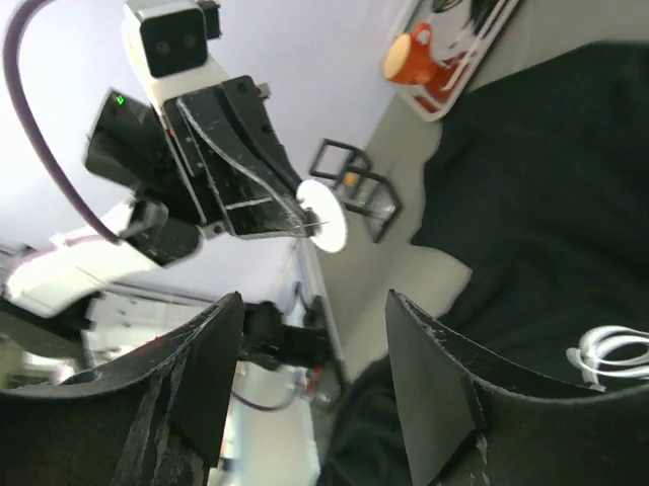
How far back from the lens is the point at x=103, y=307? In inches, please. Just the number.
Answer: 20.0
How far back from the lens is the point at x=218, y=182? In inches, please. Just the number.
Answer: 10.4
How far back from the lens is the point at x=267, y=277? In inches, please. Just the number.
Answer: 37.5
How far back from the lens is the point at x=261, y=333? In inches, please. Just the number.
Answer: 22.2
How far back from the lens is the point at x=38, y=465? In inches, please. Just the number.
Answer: 1.8
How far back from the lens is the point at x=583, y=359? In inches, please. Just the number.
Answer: 11.0
